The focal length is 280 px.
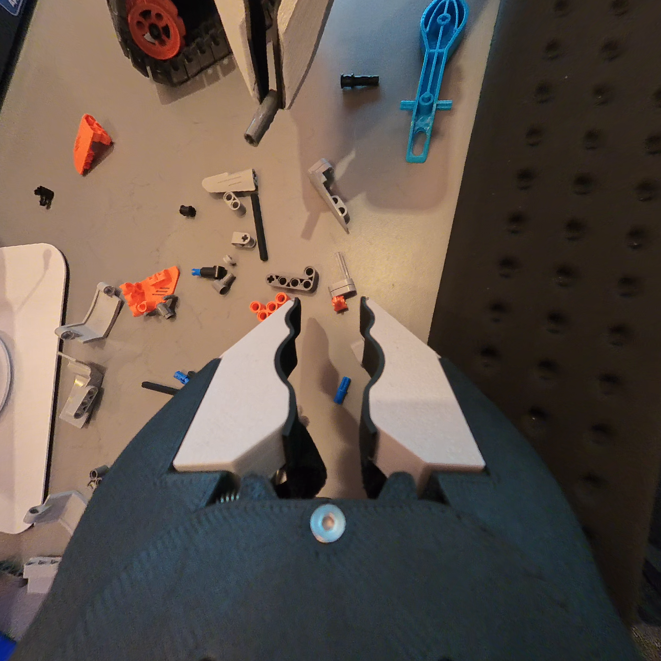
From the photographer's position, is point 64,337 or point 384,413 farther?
point 64,337

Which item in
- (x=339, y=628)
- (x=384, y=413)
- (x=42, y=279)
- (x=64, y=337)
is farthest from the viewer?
(x=42, y=279)

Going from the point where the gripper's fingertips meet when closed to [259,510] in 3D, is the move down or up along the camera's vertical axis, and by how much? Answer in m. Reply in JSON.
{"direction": "down", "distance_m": 0.048}

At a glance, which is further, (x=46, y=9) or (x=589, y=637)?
(x=46, y=9)

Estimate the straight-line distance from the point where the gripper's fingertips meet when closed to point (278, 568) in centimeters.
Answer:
12.0

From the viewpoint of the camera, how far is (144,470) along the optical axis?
0.201 ft

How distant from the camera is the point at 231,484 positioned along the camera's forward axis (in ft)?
0.21

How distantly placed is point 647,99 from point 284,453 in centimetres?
21.0

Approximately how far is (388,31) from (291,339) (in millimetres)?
215

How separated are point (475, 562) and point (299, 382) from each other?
0.13 m

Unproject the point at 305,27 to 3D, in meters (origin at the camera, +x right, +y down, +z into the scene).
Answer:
(-0.009, -0.111, 0.101)

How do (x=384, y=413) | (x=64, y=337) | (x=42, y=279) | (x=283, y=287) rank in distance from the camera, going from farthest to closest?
1. (x=42, y=279)
2. (x=64, y=337)
3. (x=283, y=287)
4. (x=384, y=413)

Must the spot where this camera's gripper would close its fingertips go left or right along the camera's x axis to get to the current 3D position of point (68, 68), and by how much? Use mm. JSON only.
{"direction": "left", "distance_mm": 232}

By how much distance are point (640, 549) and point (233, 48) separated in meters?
0.26

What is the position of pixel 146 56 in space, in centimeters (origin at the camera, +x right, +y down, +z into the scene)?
(-13.4, -20.0, 20.3)

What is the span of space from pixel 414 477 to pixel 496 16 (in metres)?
0.25

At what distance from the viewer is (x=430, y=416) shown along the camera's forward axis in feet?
0.24

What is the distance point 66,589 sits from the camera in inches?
1.76

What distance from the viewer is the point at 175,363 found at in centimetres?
19.4

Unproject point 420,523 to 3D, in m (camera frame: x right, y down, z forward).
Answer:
(0.016, 0.034, 0.049)

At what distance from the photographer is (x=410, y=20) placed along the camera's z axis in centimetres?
17.5

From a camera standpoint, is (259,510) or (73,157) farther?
(73,157)

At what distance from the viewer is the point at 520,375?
0.413 ft

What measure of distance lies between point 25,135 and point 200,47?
0.619 ft

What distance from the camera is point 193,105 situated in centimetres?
21.0

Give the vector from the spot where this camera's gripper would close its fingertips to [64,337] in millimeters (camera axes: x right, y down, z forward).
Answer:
(-186, 20, 42)

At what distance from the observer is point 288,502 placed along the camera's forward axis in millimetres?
52
